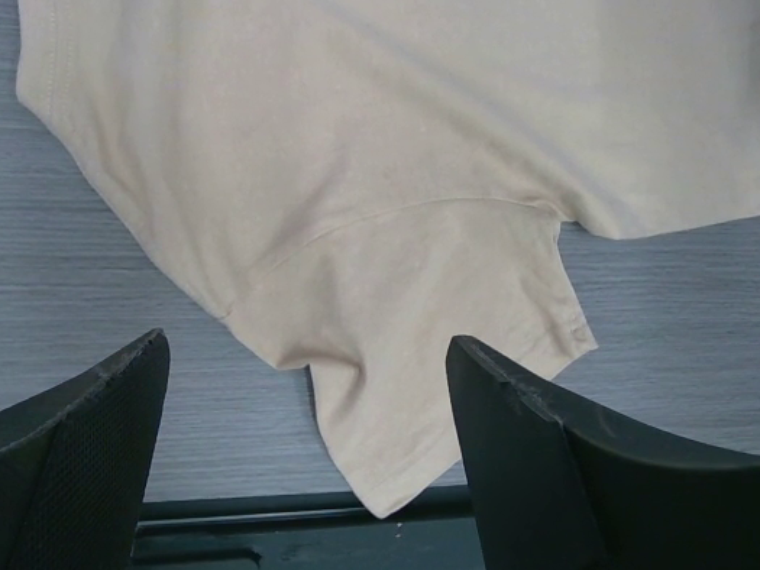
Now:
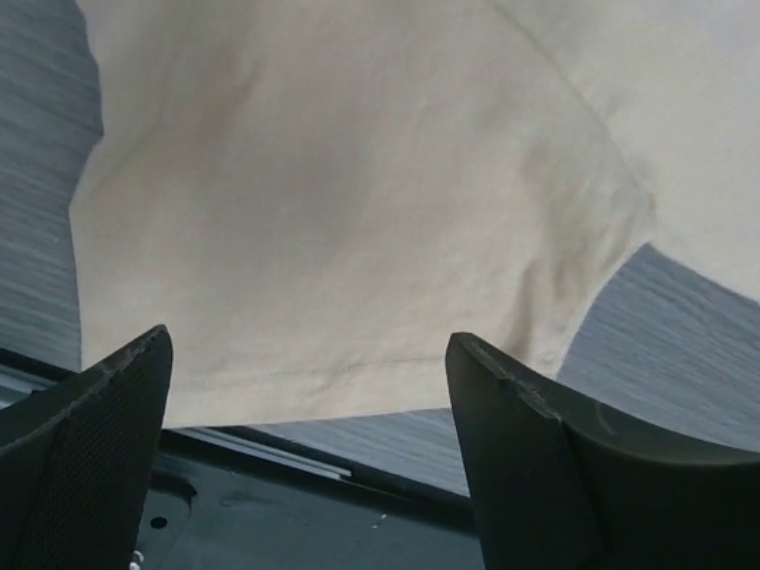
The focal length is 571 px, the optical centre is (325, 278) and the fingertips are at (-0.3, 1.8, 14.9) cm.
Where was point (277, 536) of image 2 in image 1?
[334, 569]
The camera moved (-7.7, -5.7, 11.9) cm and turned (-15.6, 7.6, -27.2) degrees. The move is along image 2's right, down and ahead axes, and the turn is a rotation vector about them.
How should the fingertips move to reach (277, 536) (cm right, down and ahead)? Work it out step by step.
In image 1: (334, 569)
Lens distortion: small
With the camera's turn undone = (334, 569) rotated by (15.6, -7.6, 27.2) degrees = (172, 360)
Parallax in y = 360 - 536 = -176 px
Pixels from centre = 360 - 278 = 82 px
Depth = (focal length * move down - pixels from centre * move ahead) / parallax = (571 * (-5.7) - 82 * 11.9) / (-176) = (-3254.7 - 975.8) / (-176) = -4230.5 / (-176) = 24.0 cm
Right of the camera = (x - centre x) * depth / focal length = (277 - 325) * 24.0 / 571 = -2.0 cm
Down from the camera = (y - centre y) * depth / focal length = (536 - 278) * 24.0 / 571 = 10.8 cm
From the fingertips = (right, down, depth) - fingertips = (-2.0, 10.8, 24.0) - (-0.3, 1.8, 14.9) = (-1.7, 9.0, 9.1) cm
Between the fingers? no
